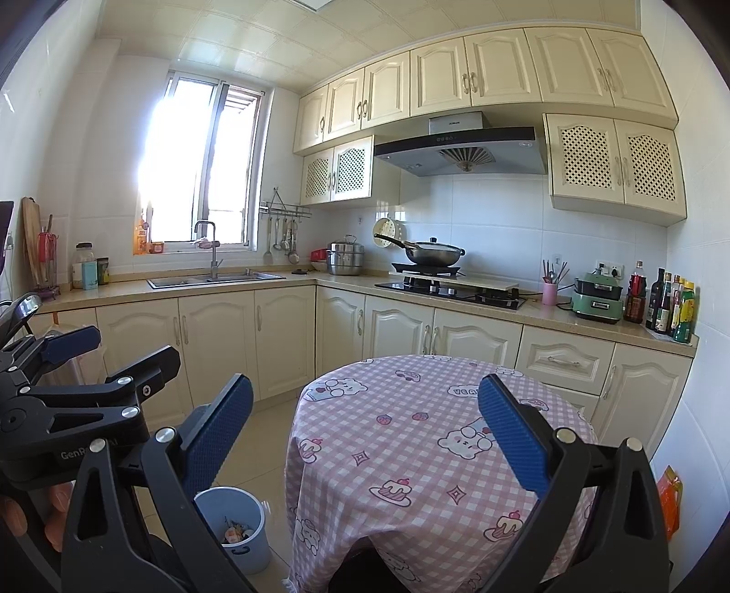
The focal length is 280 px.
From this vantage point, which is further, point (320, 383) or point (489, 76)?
point (489, 76)

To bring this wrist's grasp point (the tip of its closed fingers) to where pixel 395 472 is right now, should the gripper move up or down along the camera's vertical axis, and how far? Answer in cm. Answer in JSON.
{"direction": "down", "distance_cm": 19.8}

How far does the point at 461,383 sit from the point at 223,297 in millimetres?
1178

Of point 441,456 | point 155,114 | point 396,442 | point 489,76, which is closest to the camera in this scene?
point 441,456

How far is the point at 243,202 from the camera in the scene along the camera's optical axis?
2009 mm

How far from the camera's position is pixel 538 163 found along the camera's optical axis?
3.732ft

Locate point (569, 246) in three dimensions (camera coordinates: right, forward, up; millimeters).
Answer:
(1139, 1239, 278)

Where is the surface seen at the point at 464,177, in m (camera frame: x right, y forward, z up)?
(0.648, 1.620, 0.768)

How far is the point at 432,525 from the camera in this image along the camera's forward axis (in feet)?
0.753

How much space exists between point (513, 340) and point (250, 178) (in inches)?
82.98

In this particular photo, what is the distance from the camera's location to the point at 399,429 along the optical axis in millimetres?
426

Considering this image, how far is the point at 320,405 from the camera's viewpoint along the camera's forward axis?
487 millimetres

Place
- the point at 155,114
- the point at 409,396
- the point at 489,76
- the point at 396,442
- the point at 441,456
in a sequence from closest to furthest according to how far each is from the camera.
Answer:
the point at 441,456 < the point at 396,442 < the point at 409,396 < the point at 489,76 < the point at 155,114

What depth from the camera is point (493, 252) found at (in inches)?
61.15

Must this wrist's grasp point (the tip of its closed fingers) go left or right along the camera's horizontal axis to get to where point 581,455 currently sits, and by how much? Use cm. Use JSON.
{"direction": "right", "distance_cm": 6.7}

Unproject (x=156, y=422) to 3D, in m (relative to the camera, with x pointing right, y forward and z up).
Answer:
(-1.057, 1.039, -0.639)

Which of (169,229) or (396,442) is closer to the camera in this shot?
(396,442)

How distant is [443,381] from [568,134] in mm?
1290

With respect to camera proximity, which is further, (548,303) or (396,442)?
(548,303)

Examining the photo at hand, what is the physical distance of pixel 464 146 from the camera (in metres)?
1.153

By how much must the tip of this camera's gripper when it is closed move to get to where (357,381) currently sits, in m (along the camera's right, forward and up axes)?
(-0.015, 0.471, -0.149)

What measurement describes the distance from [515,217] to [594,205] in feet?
1.700

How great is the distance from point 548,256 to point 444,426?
4.426ft

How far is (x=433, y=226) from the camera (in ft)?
5.933

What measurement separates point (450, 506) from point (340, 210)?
2.347m

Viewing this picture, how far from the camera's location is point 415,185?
6.114 feet

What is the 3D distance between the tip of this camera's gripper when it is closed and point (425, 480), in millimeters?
278
